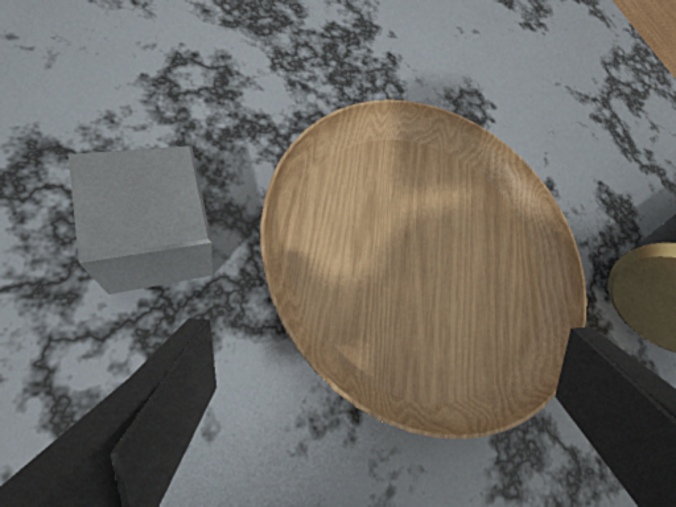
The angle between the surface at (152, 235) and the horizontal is 0 deg.
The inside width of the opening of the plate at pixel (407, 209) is 13.4 centimeters.
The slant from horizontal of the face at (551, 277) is 38 deg.
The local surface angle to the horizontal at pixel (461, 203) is 0 deg.
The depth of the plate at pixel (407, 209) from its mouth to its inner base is 1.3 centimeters.
